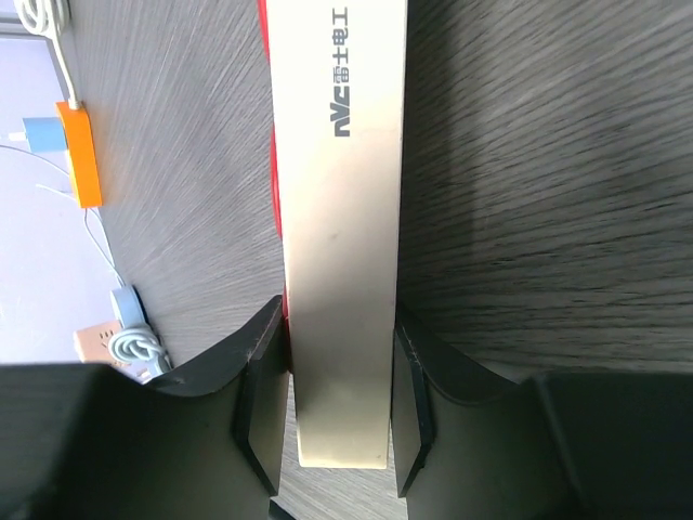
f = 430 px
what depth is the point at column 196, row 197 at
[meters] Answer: It's 0.298 m away.
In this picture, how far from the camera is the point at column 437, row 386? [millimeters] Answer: Looks like 74 mm.
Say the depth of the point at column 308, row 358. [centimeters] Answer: 11.4 cm, roughly.
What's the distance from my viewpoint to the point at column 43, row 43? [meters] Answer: I'd estimate 0.736 m.
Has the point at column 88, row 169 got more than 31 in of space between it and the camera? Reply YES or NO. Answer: NO.
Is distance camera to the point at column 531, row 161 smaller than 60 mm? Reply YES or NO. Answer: NO.
